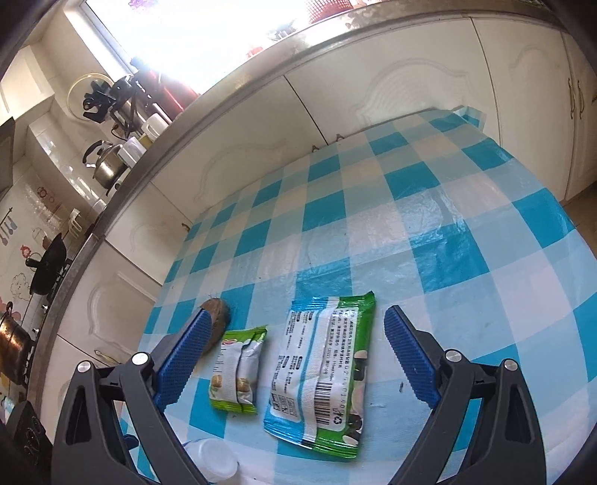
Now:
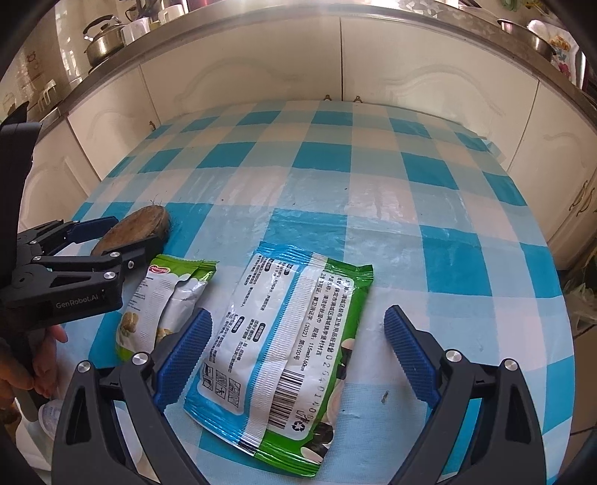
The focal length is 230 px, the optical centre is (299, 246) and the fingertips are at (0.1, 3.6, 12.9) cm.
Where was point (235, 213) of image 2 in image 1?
[271, 285]
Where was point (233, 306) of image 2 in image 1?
[281, 350]
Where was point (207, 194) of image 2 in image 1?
[248, 276]
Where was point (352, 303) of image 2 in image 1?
[358, 325]
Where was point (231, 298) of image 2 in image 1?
[280, 346]
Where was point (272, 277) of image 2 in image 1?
[302, 324]
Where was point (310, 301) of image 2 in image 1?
[328, 332]
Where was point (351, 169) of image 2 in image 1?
[347, 213]
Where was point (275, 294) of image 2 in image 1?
[305, 335]
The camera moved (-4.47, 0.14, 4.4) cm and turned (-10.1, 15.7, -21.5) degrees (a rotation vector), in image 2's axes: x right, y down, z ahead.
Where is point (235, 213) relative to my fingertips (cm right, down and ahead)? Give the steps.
Match in image 1: (271, 285)
Lens distortion: small
Corrected for the turn = (271, 285) rotated by (10.1, -15.7, 21.5) degrees = (199, 220)
Disparity in x = 199 - 235 = -36 px
Pixels from centre = 199 - 299 = -100 px
Depth = (focal length * move right - pixels from centre * move ahead) / disparity = (230 * (-4.47) - (-100) * 4.4) / (-36) = (-1028.1 - (-440)) / (-36) = -588.1 / (-36) = 16.3 cm
Right of the camera ≈ -4.8 cm
Down from the camera ≈ -2.4 cm
From the fingertips = (right, down, depth) - fingertips = (-4.8, -2.4, 16.3) - (0.1, 3.6, 12.9) = (-4.9, -6.0, 3.4) cm
Between the fingers? no
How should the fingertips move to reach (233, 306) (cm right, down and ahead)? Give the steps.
Match in image 1: (281, 350)
Lens distortion: small
Corrected for the turn = (281, 350) rotated by (10.1, -15.7, 21.5) degrees = (188, 286)
Disparity in x = 188 - 233 = -45 px
Pixels from centre = 188 - 299 = -111 px
Depth = (focal length * move right - pixels from centre * move ahead) / disparity = (230 * (-4.47) - (-111) * 4.4) / (-45) = (-1028.1 - (-488.4)) / (-45) = -539.7 / (-45) = 12.0 cm
Right of the camera ≈ -3.7 cm
Down from the camera ≈ 3.3 cm
From the fingertips = (right, down, depth) - fingertips = (-3.7, 3.3, 12.0) - (0.1, 3.6, 12.9) = (-3.8, -0.3, -0.9) cm
Between the fingers? maybe
